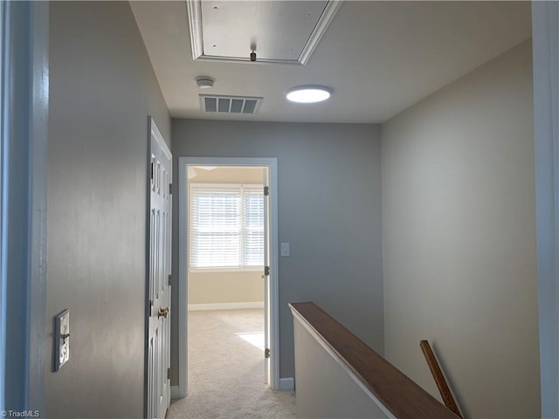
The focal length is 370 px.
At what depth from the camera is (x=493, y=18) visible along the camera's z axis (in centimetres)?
167

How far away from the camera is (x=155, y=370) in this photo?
91.0 inches

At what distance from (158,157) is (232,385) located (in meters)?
2.24

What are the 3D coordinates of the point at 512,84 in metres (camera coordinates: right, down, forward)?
(1.26, -0.68, 1.98)

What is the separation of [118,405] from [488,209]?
7.02 ft

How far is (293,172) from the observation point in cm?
344

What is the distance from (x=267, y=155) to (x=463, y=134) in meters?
1.65

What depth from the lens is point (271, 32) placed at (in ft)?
5.63

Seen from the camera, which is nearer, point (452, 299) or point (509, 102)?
point (509, 102)

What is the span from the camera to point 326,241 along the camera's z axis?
347 cm

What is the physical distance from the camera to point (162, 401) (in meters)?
2.61

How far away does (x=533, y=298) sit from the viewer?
6.07 feet

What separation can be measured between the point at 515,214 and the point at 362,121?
1820 mm

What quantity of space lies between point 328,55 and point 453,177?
3.96 ft

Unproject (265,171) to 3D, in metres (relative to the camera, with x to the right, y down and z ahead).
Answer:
(-0.14, -0.37, 3.54)

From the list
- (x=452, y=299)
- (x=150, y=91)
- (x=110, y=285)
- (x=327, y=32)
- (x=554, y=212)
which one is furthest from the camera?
(x=452, y=299)

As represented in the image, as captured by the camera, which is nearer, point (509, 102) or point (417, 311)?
point (509, 102)

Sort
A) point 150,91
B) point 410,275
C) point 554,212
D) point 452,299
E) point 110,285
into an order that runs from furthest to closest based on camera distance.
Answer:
point 410,275
point 452,299
point 150,91
point 110,285
point 554,212

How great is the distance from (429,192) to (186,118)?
2.14 meters

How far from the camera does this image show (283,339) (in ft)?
11.0

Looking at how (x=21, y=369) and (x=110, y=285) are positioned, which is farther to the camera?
(x=110, y=285)

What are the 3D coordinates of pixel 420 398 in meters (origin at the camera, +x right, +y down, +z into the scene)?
(0.45, 0.60, 1.17)

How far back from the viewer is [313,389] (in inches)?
83.0
